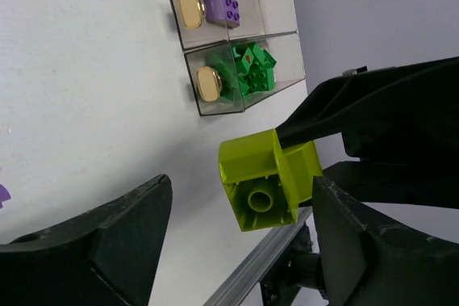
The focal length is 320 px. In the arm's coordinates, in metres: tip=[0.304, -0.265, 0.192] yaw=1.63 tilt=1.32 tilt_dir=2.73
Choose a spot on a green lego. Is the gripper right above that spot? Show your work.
Green lego: pixel (266, 178)
Going straight down, the gripper lands at: (41, 187)
Error right in the picture ~ 0.016 m
Error up in the picture ~ 0.003 m
Picture right, in the arm's axes = (cos(yaw), sin(yaw)) = (cos(1.63), sin(1.63)) = (-0.059, 0.998)
Picture up, in the arm's axes = (-sin(yaw), cos(yaw)) = (-0.998, -0.059)
Move = error right * picture right + error up * picture up = 0.016 * (-0.059, 0.998) + 0.003 * (-0.998, -0.059) = (-0.004, 0.016) m
New position = tip + move = (0.304, -0.265) + (-0.004, 0.016) = (0.300, -0.249) m
Distance to move = sqrt((-0.004)**2 + 0.016**2) = 0.016 m
Lined up (within 0.02 m)? 0.016 < 0.02, so yes
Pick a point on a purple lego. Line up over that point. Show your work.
Purple lego: pixel (223, 14)
Going straight down, the gripper lands at: (41, 187)
Error right in the picture ~ 0.123 m
Error up in the picture ~ 0.184 m
Picture right, in the arm's axes = (cos(yaw), sin(yaw)) = (cos(1.63), sin(1.63)) = (-0.059, 0.998)
Picture up, in the arm's axes = (-sin(yaw), cos(yaw)) = (-0.998, -0.059)
Move = error right * picture right + error up * picture up = 0.123 * (-0.059, 0.998) + 0.184 * (-0.998, -0.059) = (-0.191, 0.112) m
New position = tip + move = (0.304, -0.265) + (-0.191, 0.112) = (0.113, -0.153) m
Distance to move = sqrt((-0.191)**2 + 0.112**2) = 0.221 m
Already lined up (within 0.02 m)? 0.221 >= 0.02, so no
